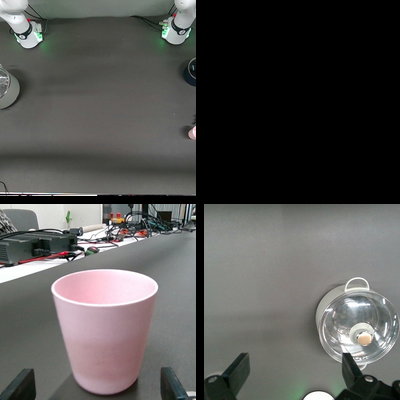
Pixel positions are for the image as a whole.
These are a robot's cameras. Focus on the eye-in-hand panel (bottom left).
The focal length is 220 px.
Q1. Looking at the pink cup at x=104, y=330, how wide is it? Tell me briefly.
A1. I'd say 2.6 in.

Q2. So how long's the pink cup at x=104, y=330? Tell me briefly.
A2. That's around 4.0 in.

